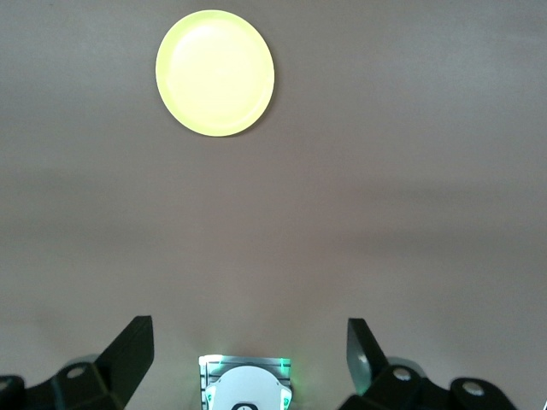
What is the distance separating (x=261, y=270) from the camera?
0.636m

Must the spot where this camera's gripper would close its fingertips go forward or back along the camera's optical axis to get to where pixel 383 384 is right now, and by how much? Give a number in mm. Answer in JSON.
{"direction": "back", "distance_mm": 64}

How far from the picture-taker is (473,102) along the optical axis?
0.536 m

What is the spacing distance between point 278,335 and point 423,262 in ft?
1.062

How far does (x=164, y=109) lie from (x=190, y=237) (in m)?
0.230

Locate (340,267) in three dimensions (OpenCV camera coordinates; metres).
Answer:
(0.124, 0.117, 0.632)

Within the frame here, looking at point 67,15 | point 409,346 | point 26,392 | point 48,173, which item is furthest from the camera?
point 409,346

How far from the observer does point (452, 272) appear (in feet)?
2.072

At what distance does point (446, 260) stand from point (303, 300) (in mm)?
283

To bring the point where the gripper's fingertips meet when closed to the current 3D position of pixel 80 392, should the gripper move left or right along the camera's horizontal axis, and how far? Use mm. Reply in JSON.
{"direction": "left", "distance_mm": 47}

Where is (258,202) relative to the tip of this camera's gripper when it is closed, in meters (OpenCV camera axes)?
(-0.020, -0.067, 0.431)

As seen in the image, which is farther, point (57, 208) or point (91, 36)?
point (57, 208)

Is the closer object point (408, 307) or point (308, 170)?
point (308, 170)

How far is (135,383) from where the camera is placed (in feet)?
0.435

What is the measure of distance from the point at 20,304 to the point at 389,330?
754 mm

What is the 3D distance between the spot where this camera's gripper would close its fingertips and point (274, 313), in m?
0.526

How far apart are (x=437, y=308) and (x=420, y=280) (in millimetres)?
76

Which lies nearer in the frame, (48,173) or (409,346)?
(48,173)

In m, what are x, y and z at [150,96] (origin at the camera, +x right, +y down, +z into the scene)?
(-0.205, -0.182, 0.541)

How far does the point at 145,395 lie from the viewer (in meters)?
0.738

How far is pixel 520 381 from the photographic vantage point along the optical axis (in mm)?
709

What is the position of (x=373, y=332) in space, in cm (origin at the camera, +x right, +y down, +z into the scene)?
(20.2, 26.0, 67.7)

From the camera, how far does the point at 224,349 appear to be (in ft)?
2.281

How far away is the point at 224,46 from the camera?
0.514 meters

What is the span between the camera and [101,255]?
0.632 meters

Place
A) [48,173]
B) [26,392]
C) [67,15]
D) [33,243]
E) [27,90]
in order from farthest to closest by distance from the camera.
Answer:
[33,243], [48,173], [27,90], [67,15], [26,392]

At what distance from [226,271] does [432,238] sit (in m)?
0.390
